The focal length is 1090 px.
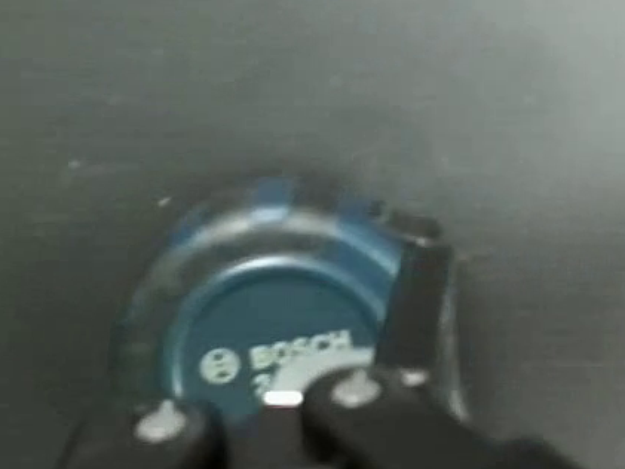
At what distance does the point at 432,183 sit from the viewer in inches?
8.89

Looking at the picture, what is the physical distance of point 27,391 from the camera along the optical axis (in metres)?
0.242

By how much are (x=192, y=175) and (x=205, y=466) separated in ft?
0.409

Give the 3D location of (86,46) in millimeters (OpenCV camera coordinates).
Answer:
(-43, -37, 225)

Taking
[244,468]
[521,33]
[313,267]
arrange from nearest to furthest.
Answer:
[244,468] < [313,267] < [521,33]

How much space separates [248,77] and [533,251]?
68mm

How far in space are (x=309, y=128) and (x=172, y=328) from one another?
0.051 meters

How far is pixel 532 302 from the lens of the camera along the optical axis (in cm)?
23.0

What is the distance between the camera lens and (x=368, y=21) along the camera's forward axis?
8.62 inches

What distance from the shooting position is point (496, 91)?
0.722ft

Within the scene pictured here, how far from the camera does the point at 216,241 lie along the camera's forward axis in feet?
0.648

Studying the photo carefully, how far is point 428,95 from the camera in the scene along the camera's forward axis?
0.221 metres

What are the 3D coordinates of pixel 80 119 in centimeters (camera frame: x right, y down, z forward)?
(-4.4, -2.3, 22.8)

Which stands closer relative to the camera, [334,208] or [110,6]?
[334,208]

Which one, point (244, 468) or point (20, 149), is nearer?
point (244, 468)

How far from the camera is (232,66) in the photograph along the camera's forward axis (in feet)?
0.733

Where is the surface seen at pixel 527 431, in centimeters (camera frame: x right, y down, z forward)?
(4.7, 4.3, 23.6)

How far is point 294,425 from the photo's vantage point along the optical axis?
121 millimetres

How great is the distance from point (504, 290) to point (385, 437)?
0.125 metres

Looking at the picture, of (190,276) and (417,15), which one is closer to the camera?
(190,276)

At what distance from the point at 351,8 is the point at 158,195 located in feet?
0.177

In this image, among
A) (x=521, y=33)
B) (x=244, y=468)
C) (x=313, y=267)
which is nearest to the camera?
(x=244, y=468)
